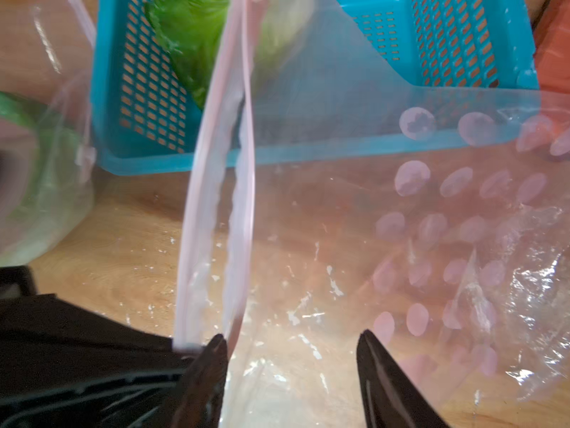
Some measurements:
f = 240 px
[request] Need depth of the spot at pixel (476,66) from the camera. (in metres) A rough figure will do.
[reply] 0.20 m
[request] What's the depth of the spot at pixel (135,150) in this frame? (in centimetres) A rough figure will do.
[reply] 24 cm
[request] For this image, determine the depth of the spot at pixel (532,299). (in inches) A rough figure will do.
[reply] 9 in
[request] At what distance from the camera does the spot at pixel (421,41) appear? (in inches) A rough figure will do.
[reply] 11 in
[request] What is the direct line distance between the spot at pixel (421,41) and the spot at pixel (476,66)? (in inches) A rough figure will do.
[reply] 4 in
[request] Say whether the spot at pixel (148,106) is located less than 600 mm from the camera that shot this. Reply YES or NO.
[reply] YES
